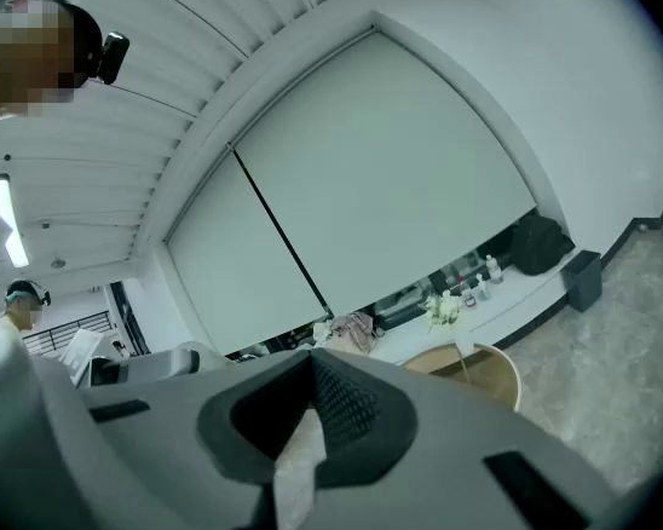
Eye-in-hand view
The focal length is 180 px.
Which is further into the scene, the spot at [374, 163] or the spot at [163, 335]? Reply in plain English.

Comparing how far the spot at [374, 163] and the spot at [163, 335] are from the camera, the farther is the spot at [163, 335].

please estimate depth for the spot at [253, 134]
Measure in m. Reply in plain English.

From the look of it, the spot at [253, 134] is 1.39 meters from the camera.

In three-dimensional space, how far apart are the spot at [208, 242] and the spot at [253, 134] (m)? Reply in plain English.

The actual distance between the spot at [208, 242] and the spot at [253, 134] is close to 1.22 meters.

Straight-line distance, the spot at [418, 246] to the spot at [176, 249] (m)? Reply in plain English.

The real-world distance between the spot at [418, 246] and the spot at [176, 249] is approximately 2.81 meters.

How far away does the spot at [208, 242] sit from the point where this was shot (m)? Reply in plain English.

The camera depth at the spot at [208, 242] is 1.74 meters.

Estimate the camera's range to the spot at [418, 246]. Measure in m. Reply in plain English.

The camera is separated from the spot at [418, 246] by 1.19 meters.

